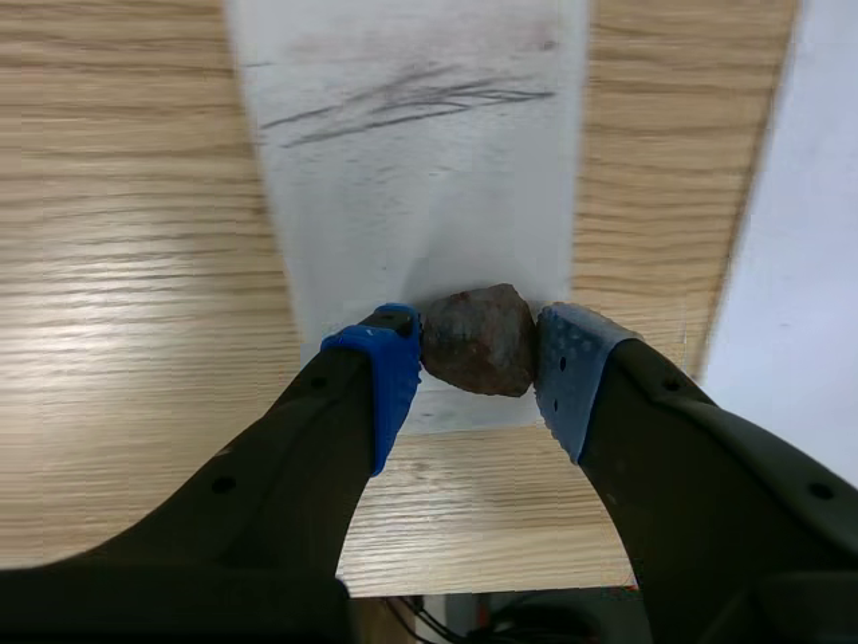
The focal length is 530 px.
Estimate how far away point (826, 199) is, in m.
0.119
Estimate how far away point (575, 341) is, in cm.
11.8
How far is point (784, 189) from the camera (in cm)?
11.7
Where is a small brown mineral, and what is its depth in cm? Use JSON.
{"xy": [477, 332], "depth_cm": 12.8}
